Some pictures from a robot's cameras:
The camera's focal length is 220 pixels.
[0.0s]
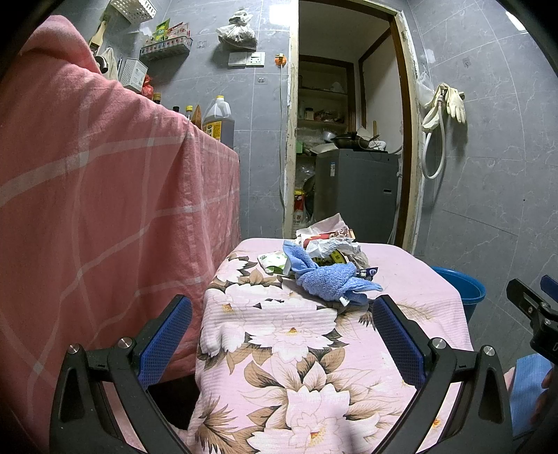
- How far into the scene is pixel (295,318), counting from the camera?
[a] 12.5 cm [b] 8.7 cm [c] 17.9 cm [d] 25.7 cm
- [d] 25.7 cm
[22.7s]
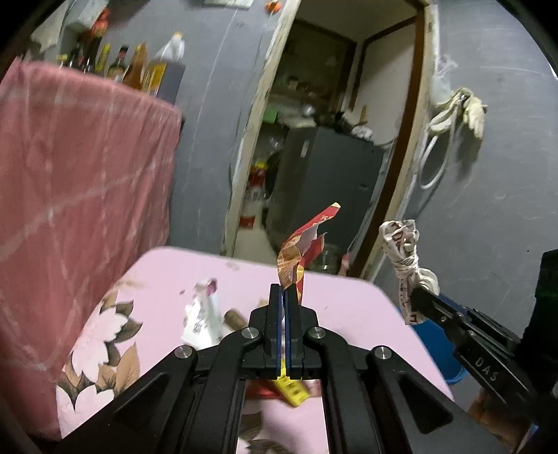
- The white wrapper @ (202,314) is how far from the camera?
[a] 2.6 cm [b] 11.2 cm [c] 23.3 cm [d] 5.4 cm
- [c] 23.3 cm
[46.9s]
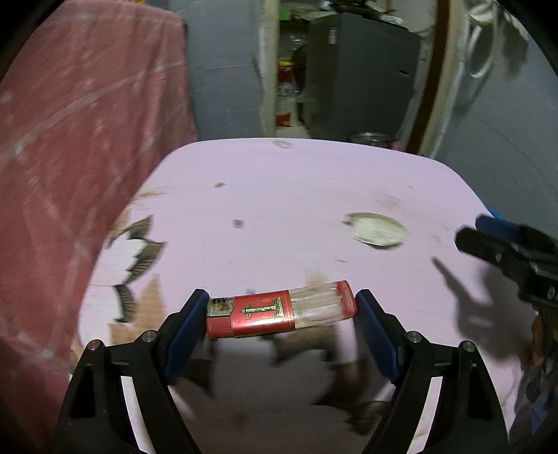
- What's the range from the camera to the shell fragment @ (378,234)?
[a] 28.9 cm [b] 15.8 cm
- [b] 15.8 cm
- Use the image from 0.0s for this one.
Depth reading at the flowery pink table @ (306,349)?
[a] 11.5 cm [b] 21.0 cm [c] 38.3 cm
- [b] 21.0 cm
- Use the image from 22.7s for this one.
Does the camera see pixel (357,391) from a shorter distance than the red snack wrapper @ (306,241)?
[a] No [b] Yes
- [b] Yes
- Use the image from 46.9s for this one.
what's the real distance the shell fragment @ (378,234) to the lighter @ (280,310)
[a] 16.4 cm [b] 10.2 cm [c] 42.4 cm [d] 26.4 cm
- [b] 10.2 cm
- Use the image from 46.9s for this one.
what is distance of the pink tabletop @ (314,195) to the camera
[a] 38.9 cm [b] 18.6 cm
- [b] 18.6 cm
